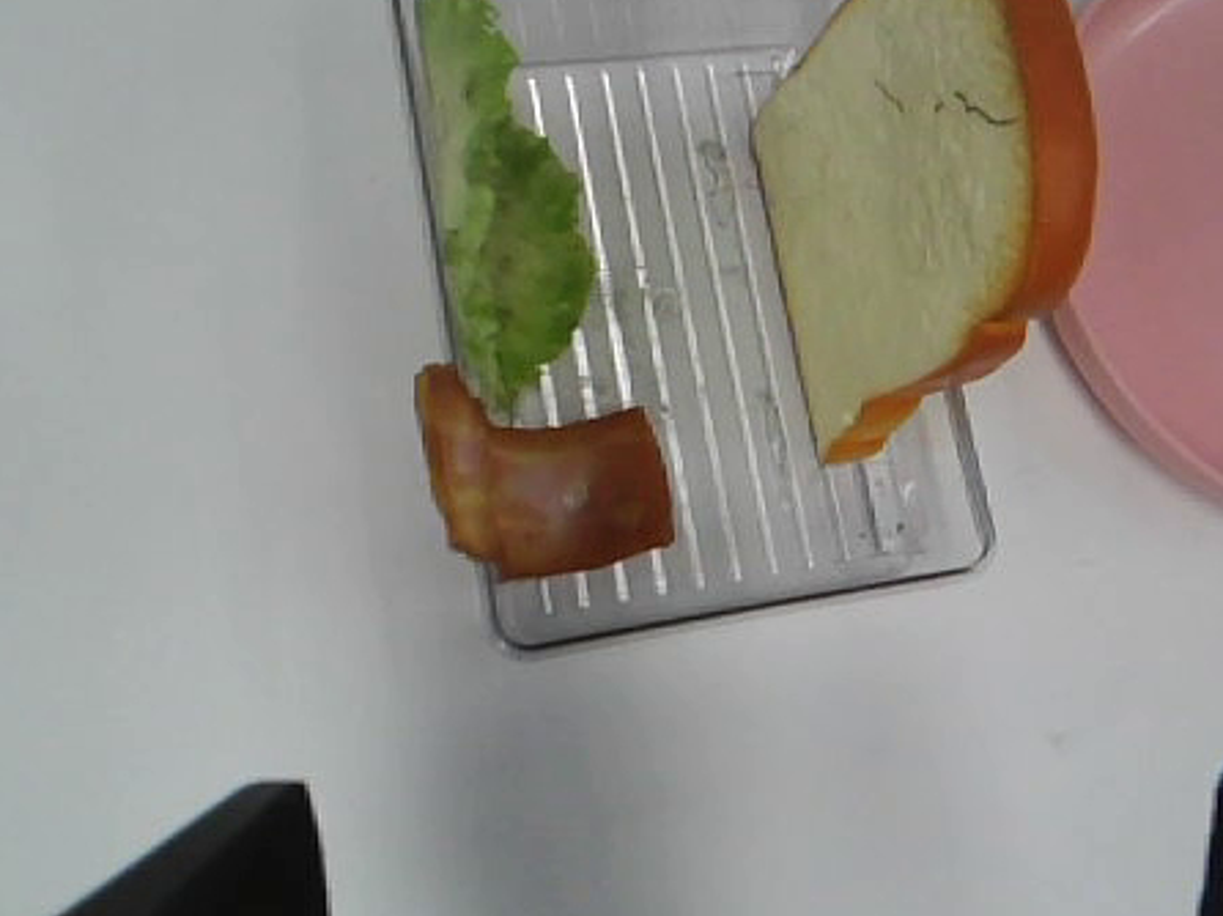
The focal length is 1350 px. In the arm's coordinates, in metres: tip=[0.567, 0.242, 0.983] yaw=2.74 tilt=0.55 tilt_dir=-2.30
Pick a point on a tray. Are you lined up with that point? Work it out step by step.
Tray: at (659, 31)
Spot straight below the gripper: (549, 771)
Error right in the picture ~ 0.024 m
Error up in the picture ~ 0.221 m
Picture right, in the arm's axes = (cos(yaw), sin(yaw)) = (cos(2.74), sin(2.74)) = (-0.920, 0.391)
Picture up, in the arm's axes = (-sin(yaw), cos(yaw)) = (-0.391, -0.920)
Move = error right * picture right + error up * picture up = 0.024 * (-0.920, 0.391) + 0.221 * (-0.391, -0.920) = (-0.108, -0.194) m
Target = tip + move = (0.567, 0.242) + (-0.108, -0.194) = (0.459, 0.048) m
Length of the move = sqrt((-0.108)**2 + (-0.194)**2) = 0.222 m
Lined up (within 0.02 m)? 0.222 >= 0.02, so no
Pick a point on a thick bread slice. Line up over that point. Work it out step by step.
Thick bread slice: at (925, 141)
Spot straight below the gripper: (549, 771)
Error right in the picture ~ 0.074 m
Error up in the picture ~ 0.150 m
Picture right, in the arm's axes = (cos(yaw), sin(yaw)) = (cos(2.74), sin(2.74)) = (-0.920, 0.391)
Picture up, in the arm's axes = (-sin(yaw), cos(yaw)) = (-0.391, -0.920)
Move = error right * picture right + error up * picture up = 0.074 * (-0.920, 0.391) + 0.150 * (-0.391, -0.920) = (-0.127, -0.109) m
Target = tip + move = (0.567, 0.242) + (-0.127, -0.109) = (0.440, 0.133) m
Length of the move = sqrt((-0.127)**2 + (-0.109)**2) = 0.167 m
Lined up before the move (within 0.02 m)? 0.167 >= 0.02, so no
